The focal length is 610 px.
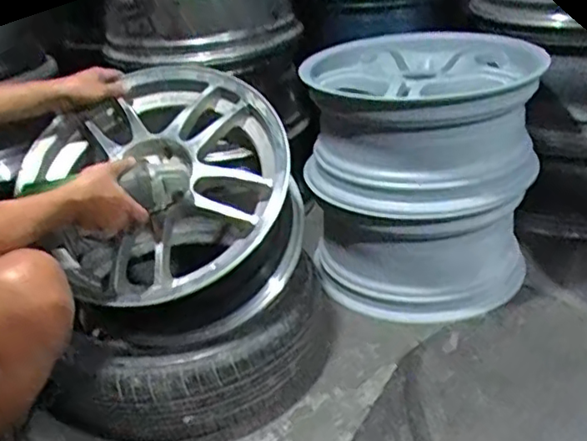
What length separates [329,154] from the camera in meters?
1.209

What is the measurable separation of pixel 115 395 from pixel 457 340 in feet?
2.010

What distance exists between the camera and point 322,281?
3.752 ft

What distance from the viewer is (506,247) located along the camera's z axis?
1.221 metres

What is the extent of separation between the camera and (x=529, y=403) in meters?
0.991

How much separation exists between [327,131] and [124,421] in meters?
0.644

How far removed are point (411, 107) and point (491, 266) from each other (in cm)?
36.5

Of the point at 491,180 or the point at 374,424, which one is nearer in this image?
the point at 374,424

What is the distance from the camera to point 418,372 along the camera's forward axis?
1.056m

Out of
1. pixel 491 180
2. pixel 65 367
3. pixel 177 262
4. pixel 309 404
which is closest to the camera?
pixel 65 367

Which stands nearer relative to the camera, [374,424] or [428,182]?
[374,424]

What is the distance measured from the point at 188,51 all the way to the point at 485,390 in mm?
935

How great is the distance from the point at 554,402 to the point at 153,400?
63.5 cm

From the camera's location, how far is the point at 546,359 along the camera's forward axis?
1.070 m

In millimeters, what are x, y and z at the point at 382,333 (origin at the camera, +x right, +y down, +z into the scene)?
(164, 209, 1133)

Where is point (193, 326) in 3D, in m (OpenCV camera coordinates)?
(-0.173, 0.183, 1.061)

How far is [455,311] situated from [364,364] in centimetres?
23.6

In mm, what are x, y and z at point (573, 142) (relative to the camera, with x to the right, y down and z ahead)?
(608, -169, 1329)

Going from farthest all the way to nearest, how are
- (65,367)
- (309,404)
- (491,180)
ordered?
1. (491,180)
2. (309,404)
3. (65,367)

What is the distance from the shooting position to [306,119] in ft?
5.243

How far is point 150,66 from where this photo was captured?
4.041 feet

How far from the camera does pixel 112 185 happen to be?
33.88 inches

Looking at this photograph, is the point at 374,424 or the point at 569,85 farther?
the point at 569,85
